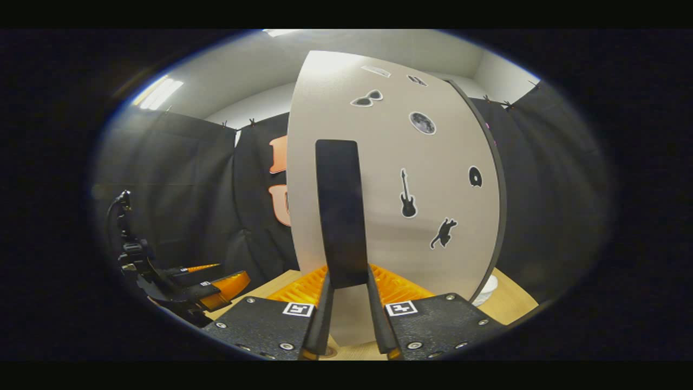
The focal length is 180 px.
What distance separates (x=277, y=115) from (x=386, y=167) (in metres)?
1.147

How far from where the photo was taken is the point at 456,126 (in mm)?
209

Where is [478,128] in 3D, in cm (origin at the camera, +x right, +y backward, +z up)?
(24.4, -22.4, 15.1)

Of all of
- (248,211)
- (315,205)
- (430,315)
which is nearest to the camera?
(430,315)

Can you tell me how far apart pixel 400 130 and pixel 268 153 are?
978 millimetres

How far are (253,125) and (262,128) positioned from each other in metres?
0.132

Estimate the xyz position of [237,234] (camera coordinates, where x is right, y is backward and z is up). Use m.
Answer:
(-0.629, -0.822, -0.229)

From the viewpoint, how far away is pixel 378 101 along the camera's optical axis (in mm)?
180

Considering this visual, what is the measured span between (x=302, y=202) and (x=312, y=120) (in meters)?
0.095

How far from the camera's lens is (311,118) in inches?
6.15

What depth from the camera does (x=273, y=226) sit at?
36.29 inches

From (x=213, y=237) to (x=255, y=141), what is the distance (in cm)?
75.7

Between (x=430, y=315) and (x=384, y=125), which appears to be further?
(x=384, y=125)

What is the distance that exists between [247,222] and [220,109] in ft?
7.140

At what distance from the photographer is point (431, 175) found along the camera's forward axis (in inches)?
7.37

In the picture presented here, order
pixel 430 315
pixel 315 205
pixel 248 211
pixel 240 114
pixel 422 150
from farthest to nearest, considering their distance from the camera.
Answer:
pixel 240 114
pixel 248 211
pixel 422 150
pixel 315 205
pixel 430 315

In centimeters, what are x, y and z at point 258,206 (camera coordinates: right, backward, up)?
(-52.5, -92.1, -4.8)

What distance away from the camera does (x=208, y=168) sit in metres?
0.741

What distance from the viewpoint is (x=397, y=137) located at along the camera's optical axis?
0.181m

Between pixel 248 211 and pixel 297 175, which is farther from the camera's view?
pixel 248 211

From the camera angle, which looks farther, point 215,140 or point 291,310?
point 215,140

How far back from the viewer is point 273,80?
145.4 centimetres

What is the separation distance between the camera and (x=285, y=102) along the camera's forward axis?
4.797ft
